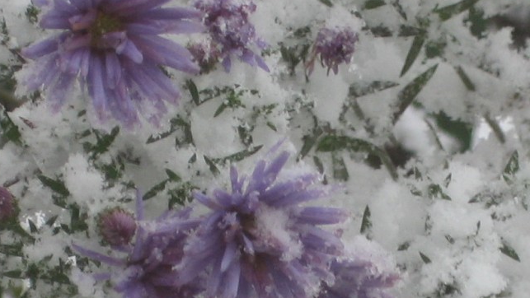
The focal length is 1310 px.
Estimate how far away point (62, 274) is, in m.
0.229
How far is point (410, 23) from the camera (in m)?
0.261
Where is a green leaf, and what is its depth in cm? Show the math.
Location: (412, 92)
Endpoints: (392, 121), (434, 64)
Span in pixels = √((434 − 392)² + (121 − 64)²) = 71 px
Physical span ≈ 1.5 cm
Distance = focal length × physical span ÷ span in pixels = 1310 × 1.5 ÷ 71 = 27.7 cm
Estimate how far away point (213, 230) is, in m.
0.200
